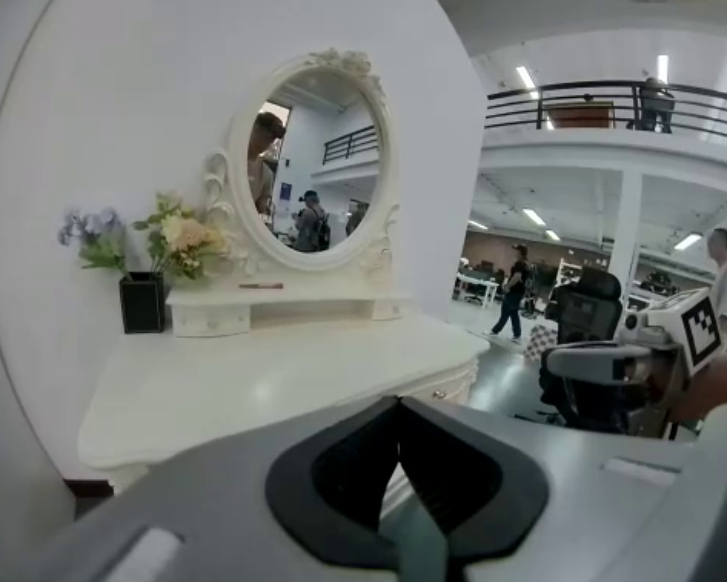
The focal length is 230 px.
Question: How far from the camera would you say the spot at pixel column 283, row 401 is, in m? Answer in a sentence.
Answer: The camera sees the spot at pixel column 283, row 401 at a depth of 0.372m.

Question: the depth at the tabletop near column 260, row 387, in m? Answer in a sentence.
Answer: The distance between the lens and the tabletop near column 260, row 387 is 0.392m.

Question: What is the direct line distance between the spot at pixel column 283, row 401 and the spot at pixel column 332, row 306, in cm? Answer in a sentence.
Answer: The straight-line distance between the spot at pixel column 283, row 401 and the spot at pixel column 332, row 306 is 43.8cm.

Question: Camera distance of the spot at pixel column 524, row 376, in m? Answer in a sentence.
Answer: Along the camera's viewing axis, the spot at pixel column 524, row 376 is 1.956m out.

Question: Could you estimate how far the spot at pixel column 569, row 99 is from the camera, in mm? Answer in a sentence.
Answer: The distance between the lens and the spot at pixel column 569, row 99 is 1780mm.

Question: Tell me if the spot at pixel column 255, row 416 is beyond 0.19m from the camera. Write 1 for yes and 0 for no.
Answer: 1

